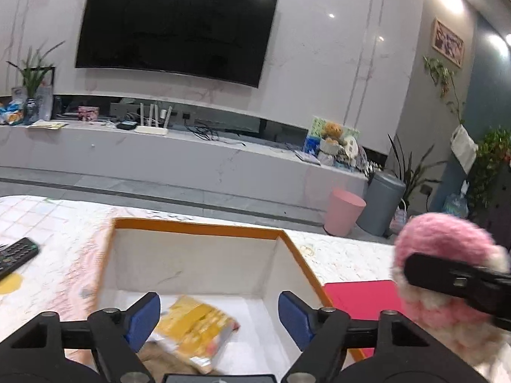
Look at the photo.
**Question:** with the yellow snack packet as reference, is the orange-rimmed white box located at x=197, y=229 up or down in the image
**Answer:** up

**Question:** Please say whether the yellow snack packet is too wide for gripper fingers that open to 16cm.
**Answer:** nope

